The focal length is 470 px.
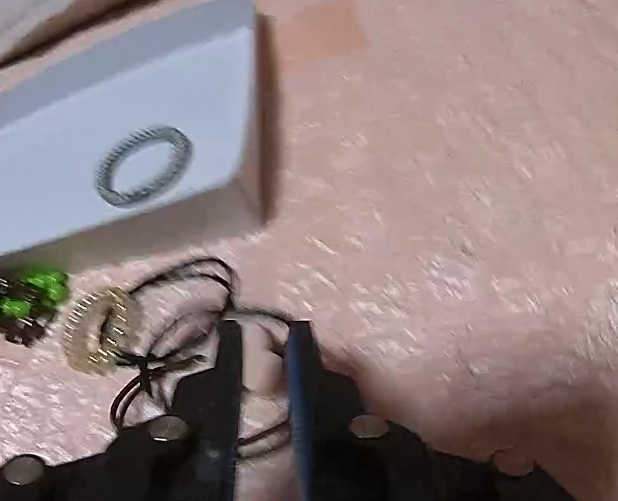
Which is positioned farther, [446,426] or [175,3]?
[175,3]

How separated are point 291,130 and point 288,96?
0.032 m

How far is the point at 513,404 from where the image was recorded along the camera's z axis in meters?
0.132

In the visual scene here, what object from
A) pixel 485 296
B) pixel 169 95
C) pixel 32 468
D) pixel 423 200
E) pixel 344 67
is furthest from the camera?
pixel 169 95

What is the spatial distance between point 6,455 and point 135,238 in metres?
0.120

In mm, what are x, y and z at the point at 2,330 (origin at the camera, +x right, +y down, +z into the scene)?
(-159, 45, 207)

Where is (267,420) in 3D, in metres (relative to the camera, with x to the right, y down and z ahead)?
(-0.013, 0.058, 0.153)

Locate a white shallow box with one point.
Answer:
[237,103]

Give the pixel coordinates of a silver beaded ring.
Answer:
(144, 164)

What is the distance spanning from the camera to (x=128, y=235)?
19.7 cm

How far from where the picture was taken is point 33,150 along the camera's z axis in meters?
0.315

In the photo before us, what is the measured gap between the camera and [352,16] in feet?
0.967

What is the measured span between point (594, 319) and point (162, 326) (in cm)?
16.7

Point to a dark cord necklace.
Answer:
(174,286)

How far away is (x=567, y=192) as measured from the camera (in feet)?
0.559

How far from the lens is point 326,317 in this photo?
17.1 centimetres

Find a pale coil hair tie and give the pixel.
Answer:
(98, 331)

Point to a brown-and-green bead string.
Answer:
(16, 300)

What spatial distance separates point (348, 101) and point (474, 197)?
9.3 cm

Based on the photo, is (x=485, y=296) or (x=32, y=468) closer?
(x=32, y=468)

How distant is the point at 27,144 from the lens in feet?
1.065

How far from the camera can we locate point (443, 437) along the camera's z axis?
0.439 ft
